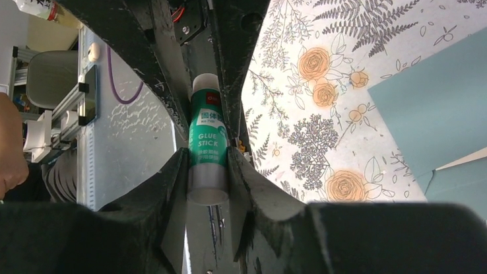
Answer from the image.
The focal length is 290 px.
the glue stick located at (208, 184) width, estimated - 1.9 centimeters.
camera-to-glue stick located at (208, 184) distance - 11.9 centimeters.
